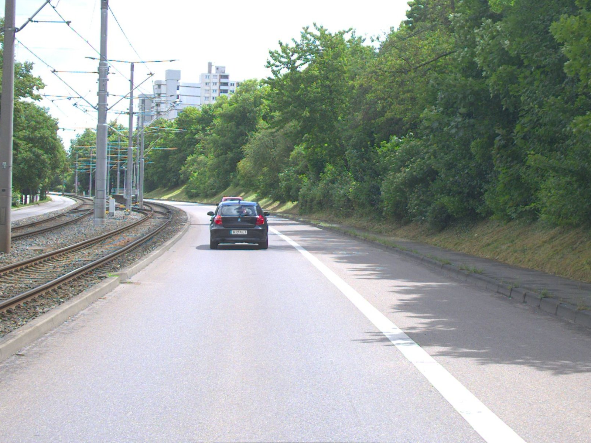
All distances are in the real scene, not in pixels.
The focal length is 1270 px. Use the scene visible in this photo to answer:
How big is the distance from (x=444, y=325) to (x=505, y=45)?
17.1 metres

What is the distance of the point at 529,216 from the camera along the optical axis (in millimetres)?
32797

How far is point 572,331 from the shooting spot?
49.5ft

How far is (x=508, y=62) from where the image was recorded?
31.2 meters

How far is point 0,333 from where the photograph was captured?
13733 mm

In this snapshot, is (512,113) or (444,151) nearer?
(512,113)

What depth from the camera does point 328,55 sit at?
231ft

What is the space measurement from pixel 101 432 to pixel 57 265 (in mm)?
21280

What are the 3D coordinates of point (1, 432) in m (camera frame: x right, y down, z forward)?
(-1.89, 1.35, 8.13)

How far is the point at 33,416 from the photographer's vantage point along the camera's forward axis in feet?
29.0

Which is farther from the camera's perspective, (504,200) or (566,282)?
(504,200)

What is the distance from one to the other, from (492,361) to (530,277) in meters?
11.1

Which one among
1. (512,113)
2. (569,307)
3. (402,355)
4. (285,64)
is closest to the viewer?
(402,355)

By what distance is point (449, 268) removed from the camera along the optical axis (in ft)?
90.3

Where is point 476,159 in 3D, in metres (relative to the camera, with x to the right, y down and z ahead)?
(5.31, -1.81, 37.21)

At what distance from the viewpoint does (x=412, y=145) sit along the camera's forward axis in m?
47.3

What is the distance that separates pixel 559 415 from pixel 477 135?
2804 cm

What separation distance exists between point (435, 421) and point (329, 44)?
62703mm

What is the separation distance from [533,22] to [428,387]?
18644 millimetres

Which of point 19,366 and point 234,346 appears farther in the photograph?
point 234,346

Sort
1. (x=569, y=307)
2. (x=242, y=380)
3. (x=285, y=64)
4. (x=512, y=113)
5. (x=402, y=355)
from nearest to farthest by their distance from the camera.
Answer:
(x=242, y=380) → (x=402, y=355) → (x=569, y=307) → (x=512, y=113) → (x=285, y=64)

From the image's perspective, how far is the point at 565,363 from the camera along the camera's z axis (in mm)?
12026

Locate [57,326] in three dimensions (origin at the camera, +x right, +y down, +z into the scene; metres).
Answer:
(-2.68, 1.18, 14.25)
